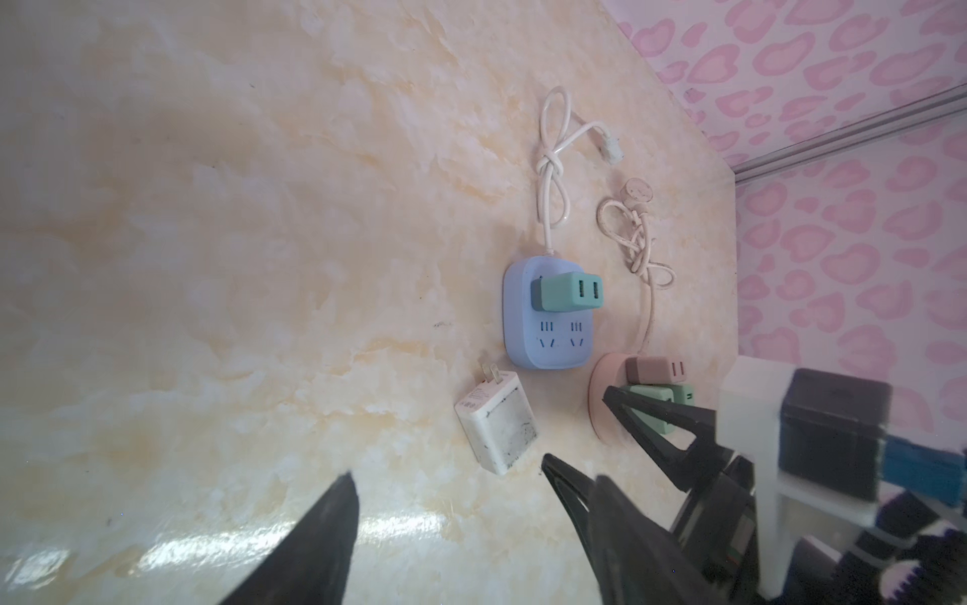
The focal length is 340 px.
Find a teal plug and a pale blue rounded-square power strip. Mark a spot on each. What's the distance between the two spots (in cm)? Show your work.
Teal plug: pixel (562, 293), depth ~ 26.9 cm
Pale blue rounded-square power strip: pixel (549, 341), depth ~ 30.7 cm
Difference in the image plane ~ 4.0 cm
Depth difference = 30.7 - 26.9 = 3.8 cm
Distance = sqrt(difference in the image plane**2 + depth difference**2) = sqrt(4.0**2 + 3.8**2) = 5.5 cm
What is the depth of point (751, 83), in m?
0.57
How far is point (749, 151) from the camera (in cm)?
69.9
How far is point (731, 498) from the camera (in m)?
0.16
